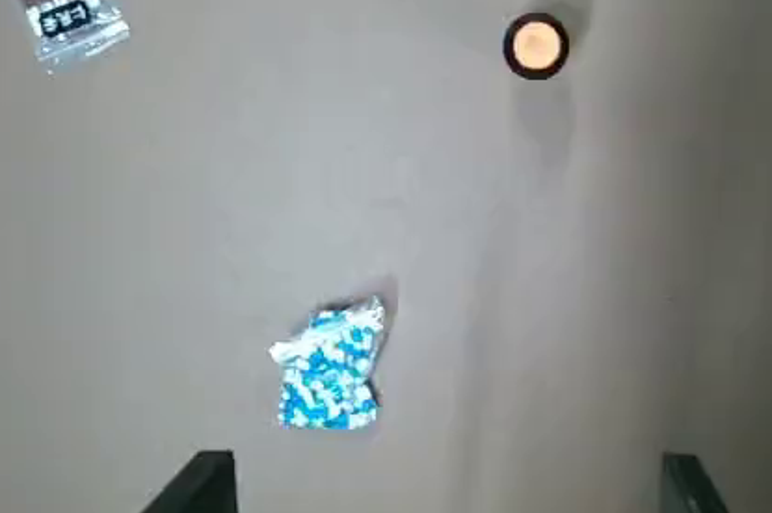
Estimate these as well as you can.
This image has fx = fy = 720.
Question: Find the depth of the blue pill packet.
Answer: ~60.3cm

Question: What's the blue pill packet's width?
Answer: ~8.1cm

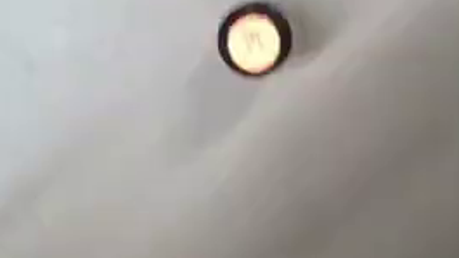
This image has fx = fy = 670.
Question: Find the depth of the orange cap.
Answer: ~38.0cm

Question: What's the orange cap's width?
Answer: ~4.4cm

